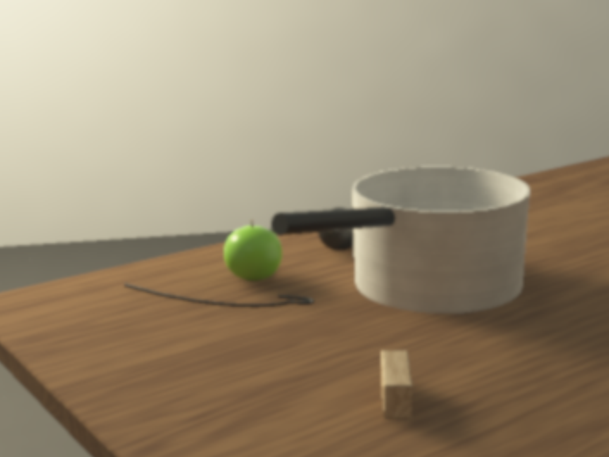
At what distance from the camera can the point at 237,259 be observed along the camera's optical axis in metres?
1.119

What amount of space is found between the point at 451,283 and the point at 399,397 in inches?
9.61

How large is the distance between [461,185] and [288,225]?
35.9 cm

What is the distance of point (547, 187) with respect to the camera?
152.8cm

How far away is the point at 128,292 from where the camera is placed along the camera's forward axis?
112.4 centimetres

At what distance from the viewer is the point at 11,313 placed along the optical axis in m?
1.071

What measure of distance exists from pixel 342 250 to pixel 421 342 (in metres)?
0.293

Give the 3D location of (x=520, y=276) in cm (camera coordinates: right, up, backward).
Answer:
(24.3, -5.4, -108.3)

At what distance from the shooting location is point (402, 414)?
818 mm

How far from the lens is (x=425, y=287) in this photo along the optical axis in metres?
1.035

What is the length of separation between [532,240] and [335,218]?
0.421 metres

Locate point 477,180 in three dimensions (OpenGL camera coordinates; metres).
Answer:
(0.211, 0.059, -1.177)

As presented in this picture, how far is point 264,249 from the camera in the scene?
1.118m

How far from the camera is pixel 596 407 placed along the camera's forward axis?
829 millimetres

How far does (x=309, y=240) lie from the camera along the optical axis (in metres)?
1.293

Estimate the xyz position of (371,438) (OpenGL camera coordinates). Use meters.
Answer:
(0.055, -0.172, -0.790)
